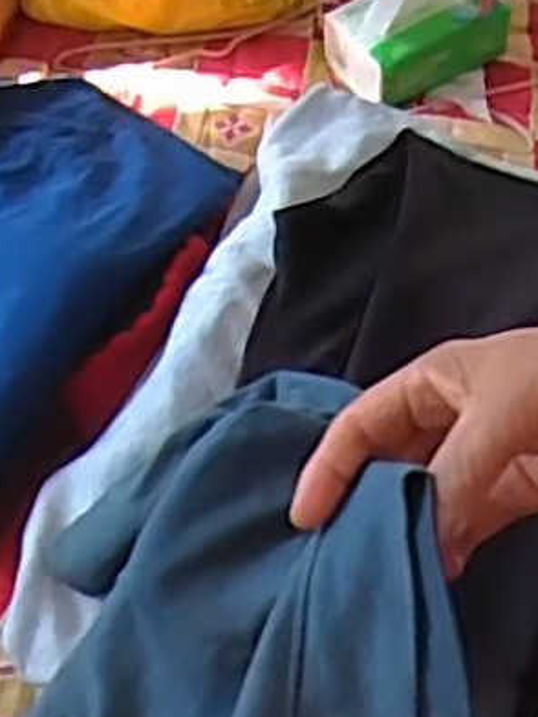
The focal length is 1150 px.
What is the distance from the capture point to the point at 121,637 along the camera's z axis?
615 mm

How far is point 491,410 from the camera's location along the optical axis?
41.8 cm

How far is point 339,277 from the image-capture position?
0.771 meters

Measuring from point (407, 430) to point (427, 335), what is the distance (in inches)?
11.51

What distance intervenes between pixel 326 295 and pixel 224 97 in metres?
0.354

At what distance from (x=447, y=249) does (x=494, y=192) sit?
9.3 cm

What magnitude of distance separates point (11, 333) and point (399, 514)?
1.205 ft

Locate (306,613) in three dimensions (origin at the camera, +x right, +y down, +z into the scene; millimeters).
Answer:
(14, 97, 454)

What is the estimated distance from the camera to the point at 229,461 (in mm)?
630

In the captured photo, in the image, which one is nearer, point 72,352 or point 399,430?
point 399,430

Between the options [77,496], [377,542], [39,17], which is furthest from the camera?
[39,17]

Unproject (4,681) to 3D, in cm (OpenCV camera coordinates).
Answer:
(-15.9, 19.3, 70.6)

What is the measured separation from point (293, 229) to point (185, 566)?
0.278m

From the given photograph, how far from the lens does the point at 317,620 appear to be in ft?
1.481

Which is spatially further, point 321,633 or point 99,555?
point 99,555

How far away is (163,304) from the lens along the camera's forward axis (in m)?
0.788

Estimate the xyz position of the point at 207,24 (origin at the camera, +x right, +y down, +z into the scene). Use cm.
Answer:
(-6.0, -32.7, 110.2)

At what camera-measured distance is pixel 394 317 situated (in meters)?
0.748

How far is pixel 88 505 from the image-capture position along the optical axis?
681 mm

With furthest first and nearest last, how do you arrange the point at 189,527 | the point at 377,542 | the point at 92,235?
the point at 92,235
the point at 189,527
the point at 377,542

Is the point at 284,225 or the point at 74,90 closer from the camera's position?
the point at 284,225

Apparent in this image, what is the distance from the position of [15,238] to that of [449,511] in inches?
16.76

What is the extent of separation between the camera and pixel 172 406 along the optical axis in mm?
694
